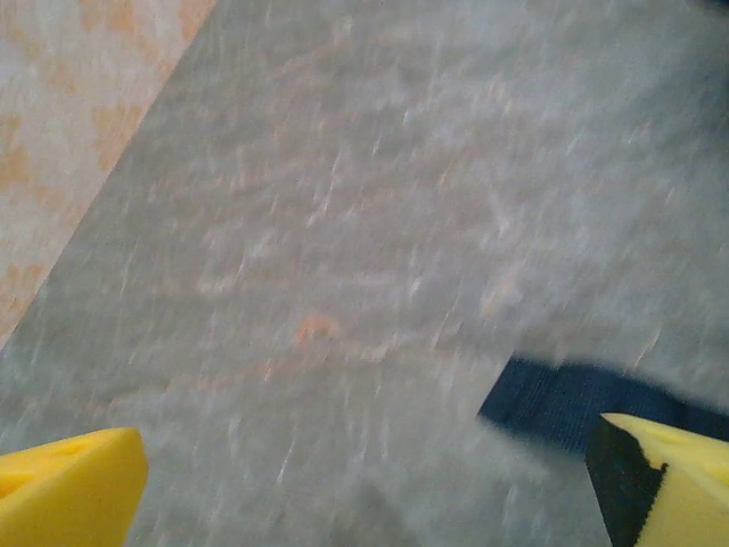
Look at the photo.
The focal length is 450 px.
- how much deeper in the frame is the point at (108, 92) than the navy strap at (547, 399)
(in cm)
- 16.9 cm
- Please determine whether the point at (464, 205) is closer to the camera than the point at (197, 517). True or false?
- False
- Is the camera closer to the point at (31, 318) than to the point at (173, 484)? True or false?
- False
